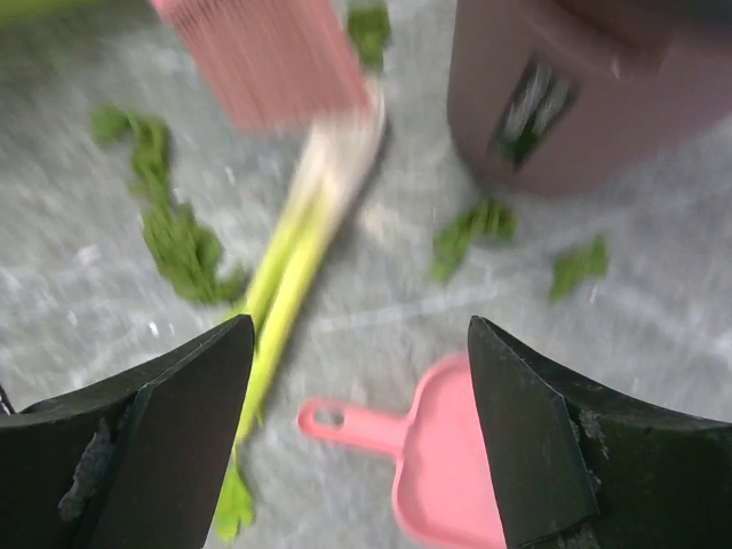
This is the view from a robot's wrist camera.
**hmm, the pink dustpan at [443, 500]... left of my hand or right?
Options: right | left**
right

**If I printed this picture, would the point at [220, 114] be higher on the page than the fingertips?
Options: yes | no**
yes

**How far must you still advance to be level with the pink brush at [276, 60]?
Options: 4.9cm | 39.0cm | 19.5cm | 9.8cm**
9.8cm

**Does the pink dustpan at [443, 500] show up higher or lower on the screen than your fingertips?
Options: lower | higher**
lower

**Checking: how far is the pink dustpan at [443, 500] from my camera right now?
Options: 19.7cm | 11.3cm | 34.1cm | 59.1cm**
34.1cm

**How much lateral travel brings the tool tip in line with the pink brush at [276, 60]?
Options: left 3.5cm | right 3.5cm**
left 3.5cm

